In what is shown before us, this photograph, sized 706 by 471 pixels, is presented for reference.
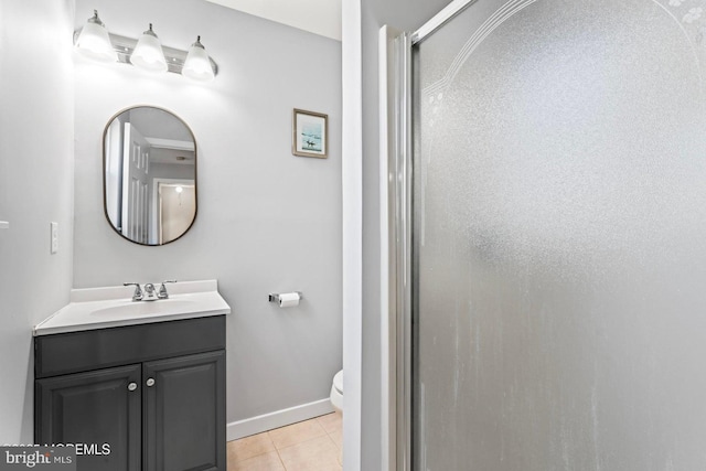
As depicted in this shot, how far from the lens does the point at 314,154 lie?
229 cm

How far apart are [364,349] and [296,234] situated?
1.28m

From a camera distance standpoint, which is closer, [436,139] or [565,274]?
[565,274]

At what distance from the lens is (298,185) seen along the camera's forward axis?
2.25 metres

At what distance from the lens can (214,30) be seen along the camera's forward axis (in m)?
2.01

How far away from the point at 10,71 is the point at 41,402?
1.17m

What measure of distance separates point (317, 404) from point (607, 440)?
6.50 feet

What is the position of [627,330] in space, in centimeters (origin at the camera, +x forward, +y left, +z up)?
(58, -47, -16)

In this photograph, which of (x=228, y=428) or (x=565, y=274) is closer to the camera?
(x=565, y=274)

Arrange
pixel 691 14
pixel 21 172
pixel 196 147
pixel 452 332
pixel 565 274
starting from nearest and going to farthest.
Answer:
pixel 691 14 < pixel 565 274 < pixel 452 332 < pixel 21 172 < pixel 196 147

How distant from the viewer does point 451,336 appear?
0.94 m

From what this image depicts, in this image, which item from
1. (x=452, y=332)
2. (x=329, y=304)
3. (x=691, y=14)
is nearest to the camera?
(x=691, y=14)

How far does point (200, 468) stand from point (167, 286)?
2.97ft

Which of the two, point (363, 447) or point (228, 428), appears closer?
point (363, 447)

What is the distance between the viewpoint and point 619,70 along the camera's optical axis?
595mm

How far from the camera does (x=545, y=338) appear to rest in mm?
706

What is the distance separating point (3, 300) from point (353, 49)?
4.31 ft

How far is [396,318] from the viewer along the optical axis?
1.10 meters

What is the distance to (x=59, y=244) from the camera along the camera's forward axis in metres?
1.51

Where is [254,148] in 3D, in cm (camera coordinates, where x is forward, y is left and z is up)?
(212, 61, 54)

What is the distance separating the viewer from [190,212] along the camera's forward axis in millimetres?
1938

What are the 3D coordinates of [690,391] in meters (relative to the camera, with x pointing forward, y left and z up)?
(0.51, -0.50, -0.23)

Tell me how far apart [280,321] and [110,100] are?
1549mm
